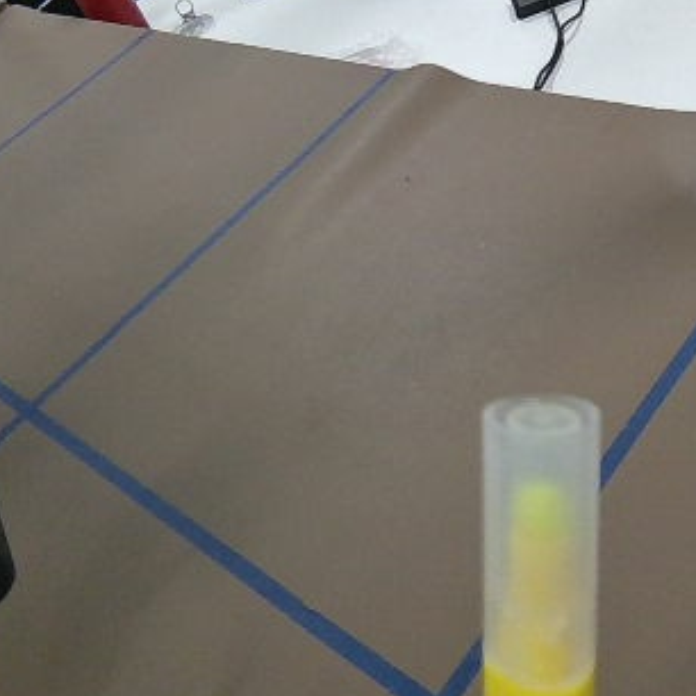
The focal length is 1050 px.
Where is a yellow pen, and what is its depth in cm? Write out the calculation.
Position in the image: (542, 442)
Edges: (485, 584), (594, 584)
Span in the image = 594 - 485 = 109 px
Actual span ≈ 1.5 cm
Depth = focal length × actual span / span in the image = 1050 × 1.5 / 109 = 14.4 cm
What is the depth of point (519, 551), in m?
0.140
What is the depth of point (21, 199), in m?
0.972
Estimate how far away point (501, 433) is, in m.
0.143
